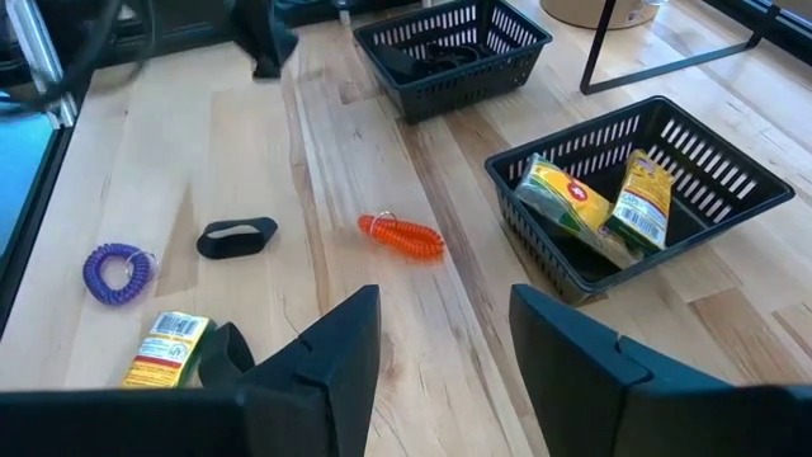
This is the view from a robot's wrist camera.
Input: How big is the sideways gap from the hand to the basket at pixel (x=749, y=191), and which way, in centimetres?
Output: Right by 20.7 centimetres
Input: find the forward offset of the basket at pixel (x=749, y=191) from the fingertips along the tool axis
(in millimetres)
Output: 162 millimetres
